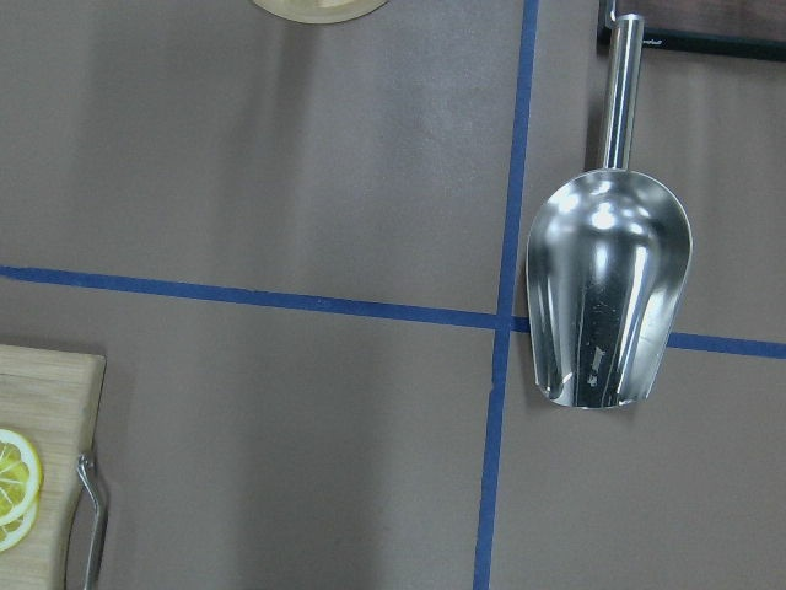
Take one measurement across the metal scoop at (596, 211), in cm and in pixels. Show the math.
Actual size ≈ 8.2 cm
Opposite edges: (539, 211), (683, 211)
Size in the image = 683 - 539 = 144 px
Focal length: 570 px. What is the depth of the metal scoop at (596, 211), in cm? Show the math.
Depth = focal length × actual size / size in the image = 570 × 8.2 / 144 = 32.5 cm
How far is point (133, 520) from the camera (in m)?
0.367
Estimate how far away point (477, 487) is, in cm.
36.4
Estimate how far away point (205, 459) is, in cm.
37.1
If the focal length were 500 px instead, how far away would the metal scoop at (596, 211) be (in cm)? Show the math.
Depth = focal length × actual size / size in the image = 500 × 8.2 / 144 = 28.5 cm
